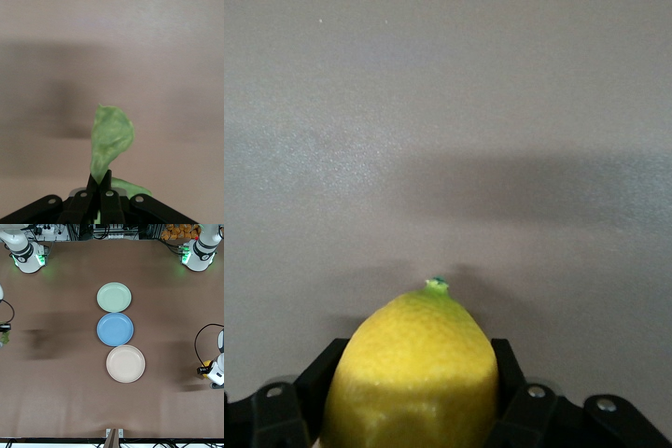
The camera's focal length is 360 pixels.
> Please report how much more distance separates the camera from the spot at pixel (267, 194) than from the lemon at (411, 373). Answer in centimeters.
5.1 cm
> What's the z-distance of the spot at pixel (308, 307) from the camera in centimeters?
17.2 cm
> closer one? the spot at pixel (452, 147) / the spot at pixel (612, 405)
the spot at pixel (612, 405)
> Along the viewing direction, how far away is the spot at pixel (609, 119) in centimeters?
15.6 cm
> How far into the scene is the spot at pixel (254, 106), counting from the camera in centimeters?
16.1 cm
> What's the camera depth reading for the spot at pixel (474, 133) in centimeters?
15.9 cm
